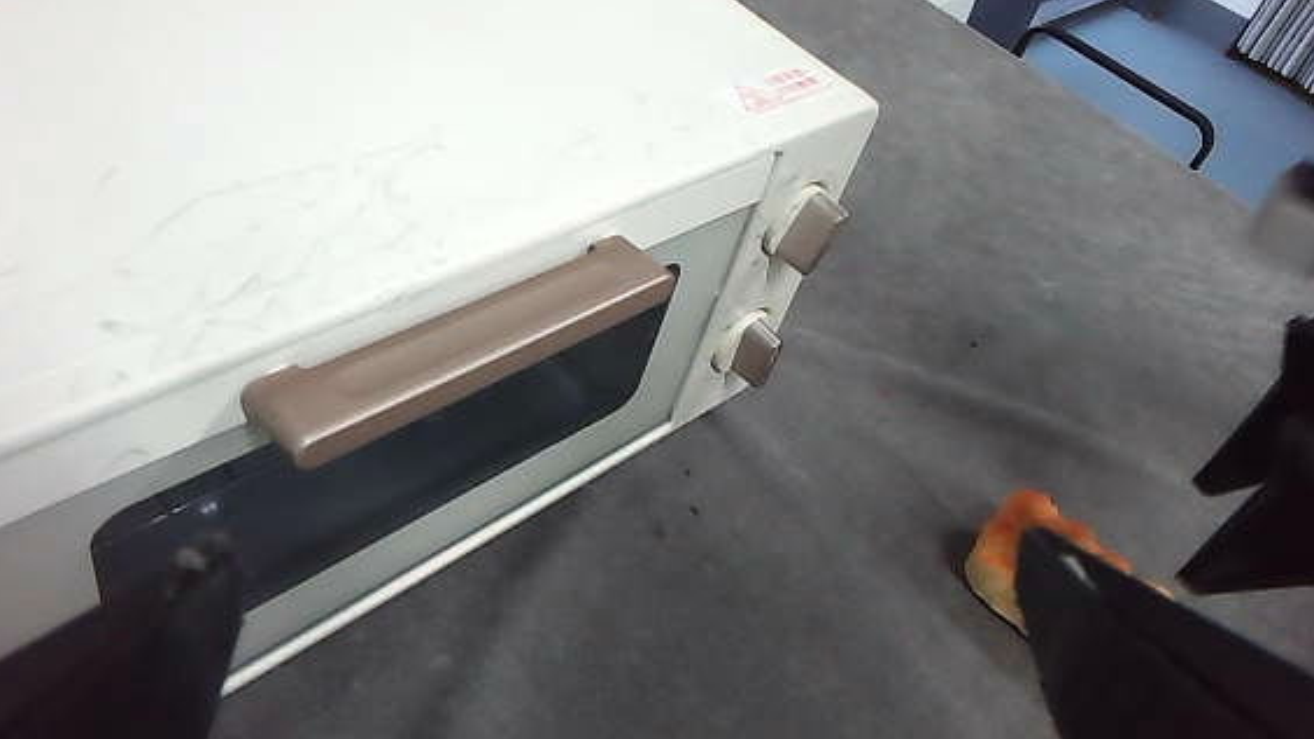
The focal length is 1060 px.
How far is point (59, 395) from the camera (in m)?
0.242
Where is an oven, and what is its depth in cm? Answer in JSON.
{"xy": [290, 150], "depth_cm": 32.0}
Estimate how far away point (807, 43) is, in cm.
91.0
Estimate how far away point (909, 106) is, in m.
0.872
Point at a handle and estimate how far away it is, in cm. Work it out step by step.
Location: (462, 353)
Endpoints: (259, 433), (666, 270)
Apparent size = √((666 - 259)² + (433 - 270)²) = 438 px
Actual size ≈ 13.2 cm
Depth = focal length · actual size / apparent size = 1060 · 13.2 / 438 = 31.9 cm
